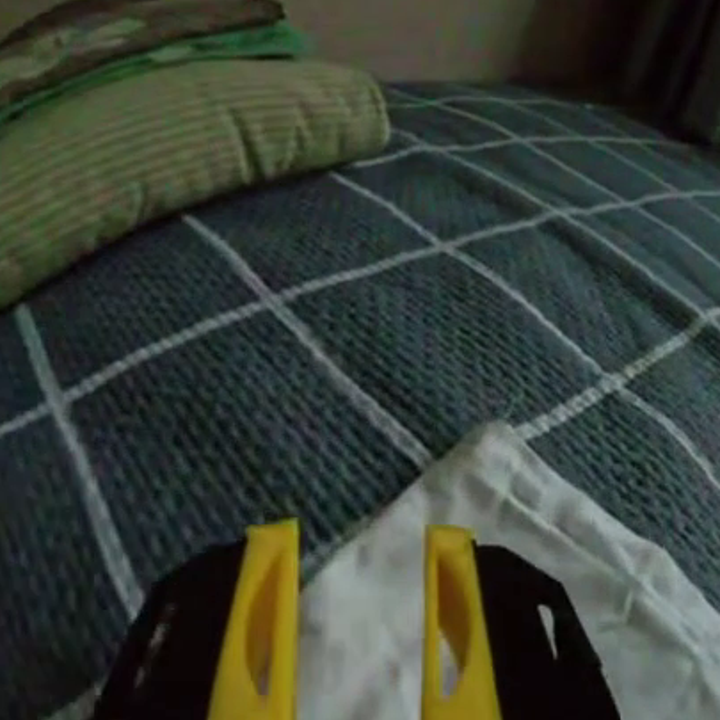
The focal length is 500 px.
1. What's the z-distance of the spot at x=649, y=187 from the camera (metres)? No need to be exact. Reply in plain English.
0.77 m or so.
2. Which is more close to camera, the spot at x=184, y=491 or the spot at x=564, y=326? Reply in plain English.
I'd say the spot at x=184, y=491.
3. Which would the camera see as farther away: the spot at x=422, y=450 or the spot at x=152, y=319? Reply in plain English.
The more distant is the spot at x=152, y=319.
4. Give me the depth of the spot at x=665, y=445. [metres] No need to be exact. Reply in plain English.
The depth is 0.32 m.
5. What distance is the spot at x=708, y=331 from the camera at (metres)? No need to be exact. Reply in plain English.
Approximately 0.45 m.
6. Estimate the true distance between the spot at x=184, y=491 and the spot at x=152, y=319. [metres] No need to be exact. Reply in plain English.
0.17 m
